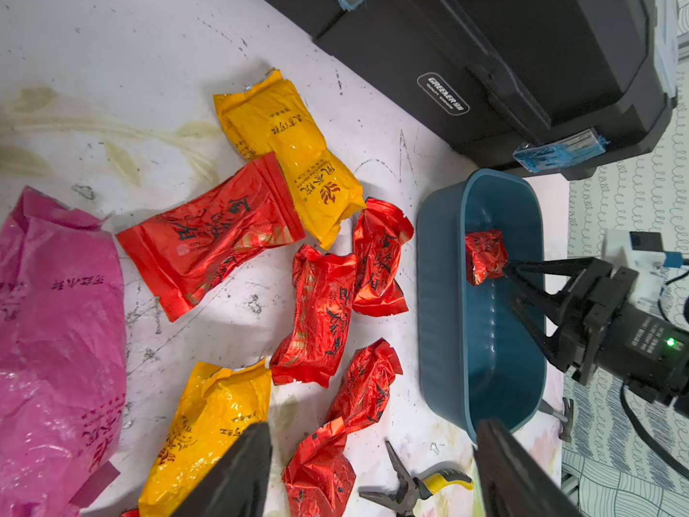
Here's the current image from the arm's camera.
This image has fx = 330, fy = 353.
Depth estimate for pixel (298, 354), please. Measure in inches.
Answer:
8.7 inches
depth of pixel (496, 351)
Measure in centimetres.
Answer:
40.0 centimetres
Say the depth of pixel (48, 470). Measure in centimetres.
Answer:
13.5 centimetres
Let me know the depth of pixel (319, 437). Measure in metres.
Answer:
0.234 metres
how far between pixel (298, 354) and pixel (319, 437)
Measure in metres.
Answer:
0.061 metres
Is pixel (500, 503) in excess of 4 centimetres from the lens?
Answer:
yes
